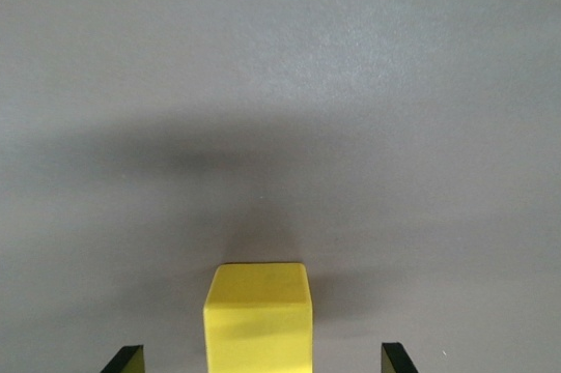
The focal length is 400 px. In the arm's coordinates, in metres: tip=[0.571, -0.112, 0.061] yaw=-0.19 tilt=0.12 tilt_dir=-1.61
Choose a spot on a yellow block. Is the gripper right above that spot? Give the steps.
Yellow block: pixel (258, 307)
Going straight down, the gripper lands at: (264, 328)
Error right in the image ≈ -0.003 m
Error up in the image ≈ 0.011 m
Image right, in the arm's axes = (cos(yaw), sin(yaw)) = (cos(-0.19), sin(-0.19)) = (0.982, -0.189)
Image up, in the arm's axes = (-sin(yaw), cos(yaw)) = (0.189, 0.982)
Move = error right · image right + error up · image up = -0.003 · (0.982, -0.189) + 0.011 · (0.189, 0.982) = (-0.001, 0.011) m
New position = tip + move = (0.571, -0.112) + (-0.001, 0.011) = (0.570, -0.101) m
Distance to move = √((-0.001)² + 0.011²) = 0.011 m
Lined up (within 0.02 m)? 0.011 < 0.02, so yes
